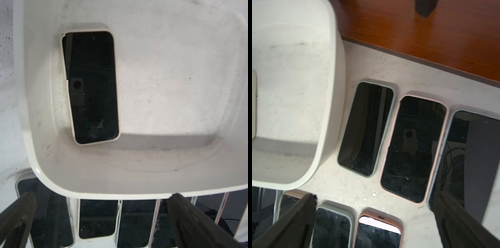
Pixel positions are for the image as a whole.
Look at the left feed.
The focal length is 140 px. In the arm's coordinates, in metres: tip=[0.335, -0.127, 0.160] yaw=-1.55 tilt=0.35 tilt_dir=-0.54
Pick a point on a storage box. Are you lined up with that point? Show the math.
Storage box: at (123, 178)
Going straight down, the gripper lands at: (88, 141)
Offset right in the picture ≈ 0.043 m
Offset up in the picture ≈ -0.039 m
Picture right, in the arm's axes = (cos(yaw), sin(yaw)) = (cos(-1.55), sin(-1.55)) = (0.021, -1.000)
Picture up, in the arm's axes = (-sin(yaw), cos(yaw)) = (1.000, 0.021)
Move = offset right × picture right + offset up × picture up = 0.043 × (0.021, -1.000) + (-0.039) × (1.000, 0.021) = (-0.038, -0.044) m
New position = tip + move = (0.335, -0.127) + (-0.038, -0.044) = (0.297, -0.171) m
Distance to move = √((-0.038)² + (-0.044)²) = 0.058 m
Lined up (within 0.02 m)? 0.058 ≥ 0.02, so no
